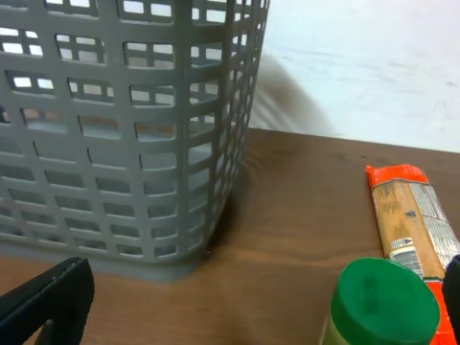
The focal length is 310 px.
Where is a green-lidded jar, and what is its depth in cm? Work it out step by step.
Location: (386, 297)
Edge pixels: (331, 300), (436, 300)
Apparent size = 436 − 331 = 105 px
Physical size ≈ 5.0 cm
Depth = focal length × physical size ÷ apparent size = 310 × 5.0 ÷ 105 = 14.8 cm
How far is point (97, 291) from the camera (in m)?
0.278
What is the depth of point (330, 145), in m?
0.592
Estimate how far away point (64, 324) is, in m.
0.084
